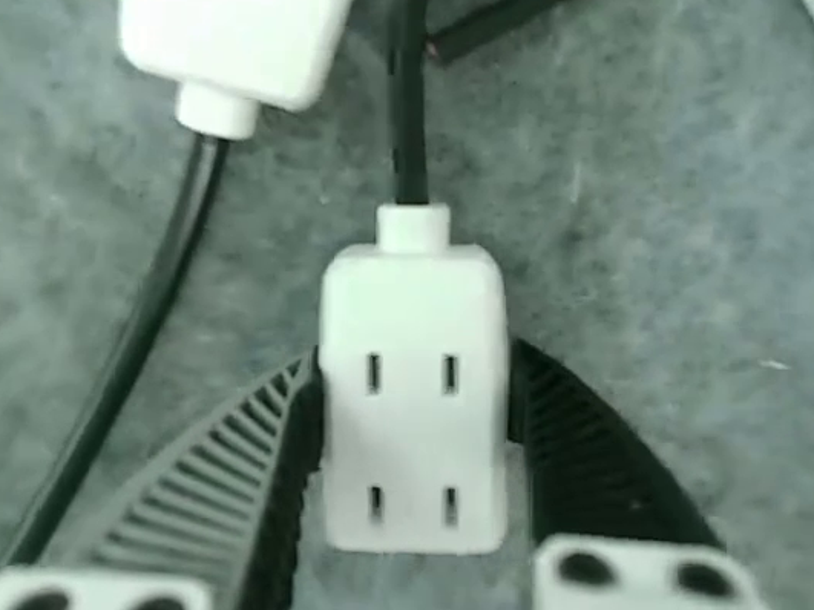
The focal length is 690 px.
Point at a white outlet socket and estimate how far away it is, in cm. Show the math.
Position in the image: (411, 455)
Endpoints: (414, 206), (414, 552)
Size in the image = 552 - 206 = 346 px
True size ≈ 5.5 cm
Distance from the camera = focal length × true size / size in the image = 690 × 5.5 / 346 = 11.0 cm
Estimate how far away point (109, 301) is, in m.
0.118
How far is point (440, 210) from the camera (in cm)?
11.0
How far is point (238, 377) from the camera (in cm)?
12.5
